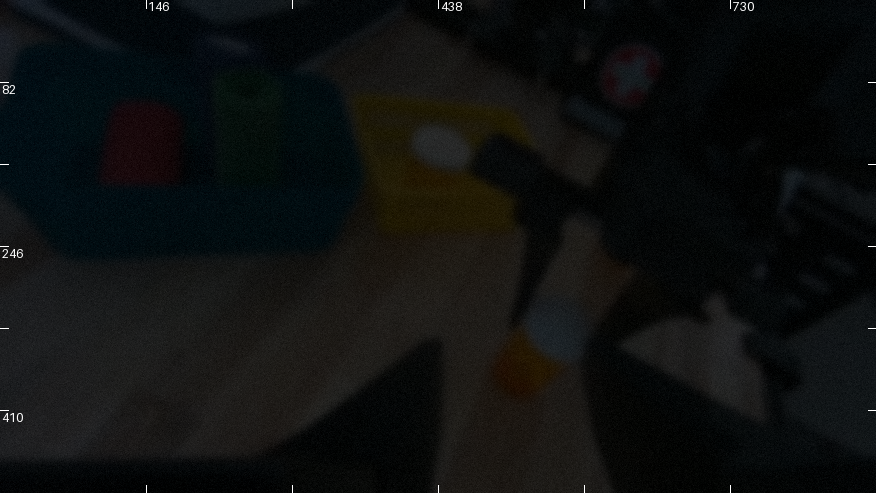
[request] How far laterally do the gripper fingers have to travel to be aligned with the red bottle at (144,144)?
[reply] left by 0.223 meters
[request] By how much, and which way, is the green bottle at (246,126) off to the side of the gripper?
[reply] left by 0.141 meters
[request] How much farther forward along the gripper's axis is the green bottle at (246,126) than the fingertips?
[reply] approximately 0.185 meters
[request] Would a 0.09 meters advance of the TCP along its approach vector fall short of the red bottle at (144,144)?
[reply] yes
